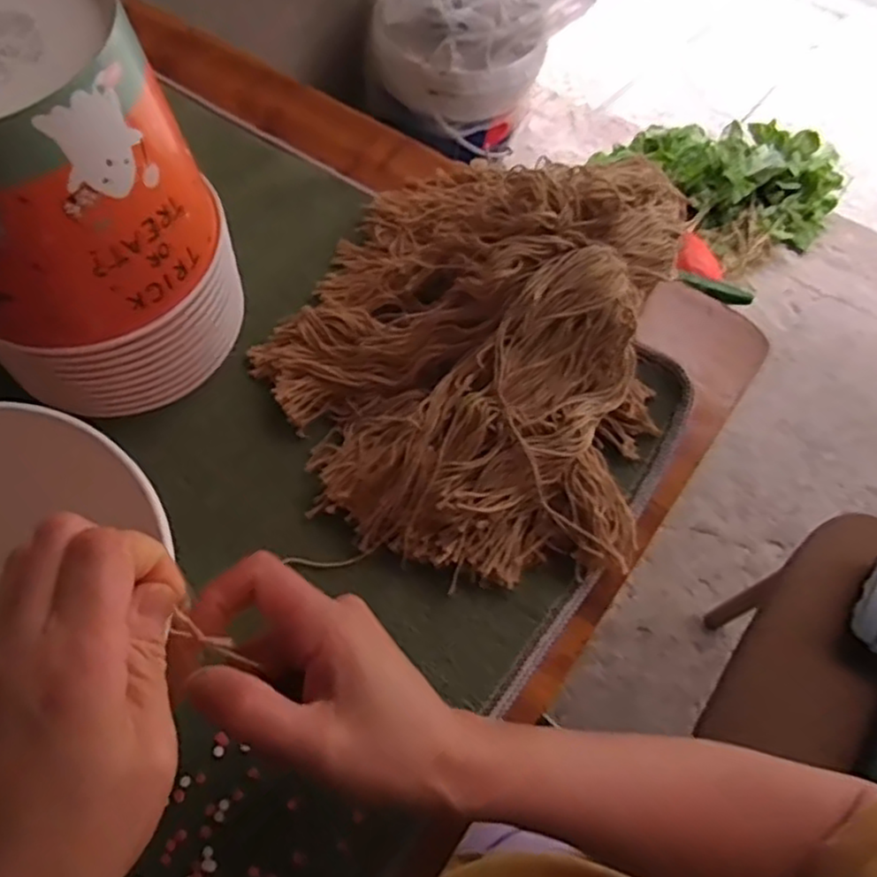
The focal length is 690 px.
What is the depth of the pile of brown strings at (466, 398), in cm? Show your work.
Edges: (249, 368), (637, 368)
True span ≈ 23.8 cm
Span in pixels = 637 - 249 = 388 px
Distance = focal length * true span / span in pixels = 690 * 23.8 / 388 = 42.3 cm
